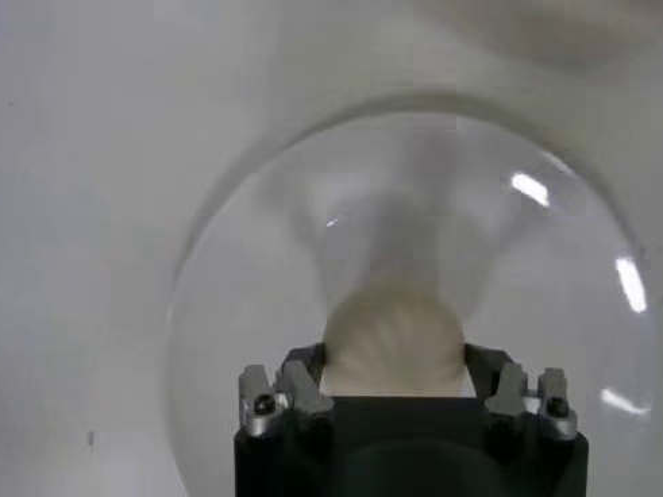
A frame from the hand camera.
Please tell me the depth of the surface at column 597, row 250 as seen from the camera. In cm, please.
30.0 centimetres
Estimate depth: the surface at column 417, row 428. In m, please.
0.146 metres
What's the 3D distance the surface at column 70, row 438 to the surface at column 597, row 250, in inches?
15.0 inches
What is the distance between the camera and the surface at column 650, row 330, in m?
0.307 metres
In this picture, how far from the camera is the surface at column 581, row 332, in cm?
30.5 centimetres
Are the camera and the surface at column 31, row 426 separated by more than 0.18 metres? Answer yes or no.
yes
